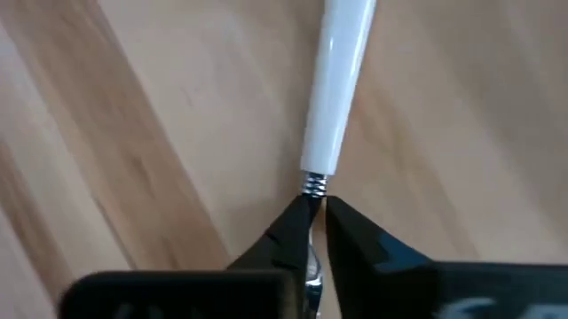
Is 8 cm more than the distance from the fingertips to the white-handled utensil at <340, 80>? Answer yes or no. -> Yes.
